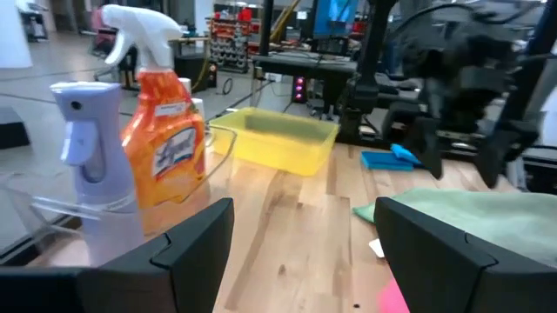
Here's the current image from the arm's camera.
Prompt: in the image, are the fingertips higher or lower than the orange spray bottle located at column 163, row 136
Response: lower

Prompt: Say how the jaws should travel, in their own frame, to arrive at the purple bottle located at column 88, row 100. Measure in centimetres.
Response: left by 16.9, then up by 2.2, then forward by 13.5

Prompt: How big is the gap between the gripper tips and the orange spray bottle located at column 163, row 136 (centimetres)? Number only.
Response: 27.3

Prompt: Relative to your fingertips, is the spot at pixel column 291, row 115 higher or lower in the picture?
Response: higher

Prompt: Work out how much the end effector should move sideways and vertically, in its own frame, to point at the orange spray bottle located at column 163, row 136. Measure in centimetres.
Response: left by 15.1, then down by 3.3

